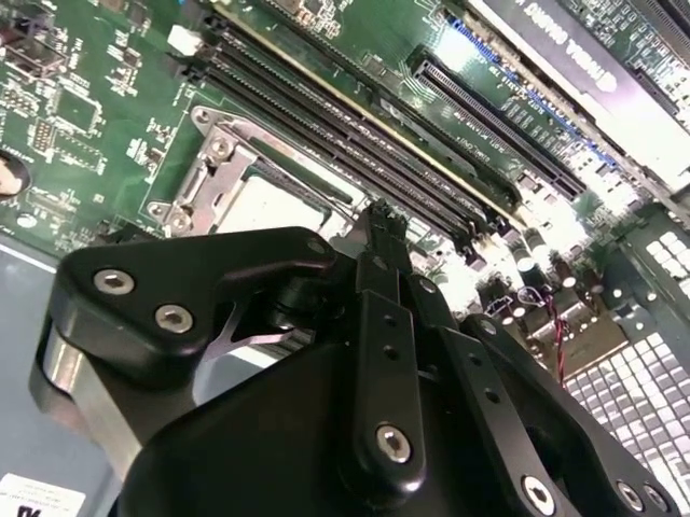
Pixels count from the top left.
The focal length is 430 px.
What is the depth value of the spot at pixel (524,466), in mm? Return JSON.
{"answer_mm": 68}
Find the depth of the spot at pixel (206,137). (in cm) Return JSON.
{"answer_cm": 17.7}
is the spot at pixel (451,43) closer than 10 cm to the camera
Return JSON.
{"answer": false}
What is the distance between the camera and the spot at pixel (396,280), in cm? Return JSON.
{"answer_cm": 11.9}
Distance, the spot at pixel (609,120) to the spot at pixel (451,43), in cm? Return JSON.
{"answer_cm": 7.5}
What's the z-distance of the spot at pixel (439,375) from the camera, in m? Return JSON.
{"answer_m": 0.093}
